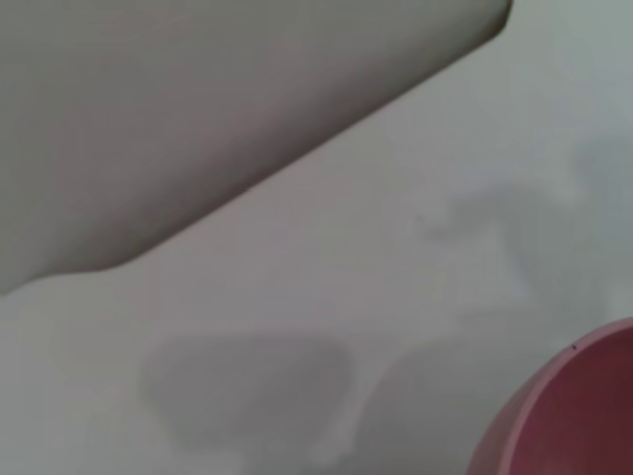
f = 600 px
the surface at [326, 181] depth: 14.6 inches
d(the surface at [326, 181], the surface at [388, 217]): 1.8 inches
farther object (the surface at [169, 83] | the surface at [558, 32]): the surface at [558, 32]
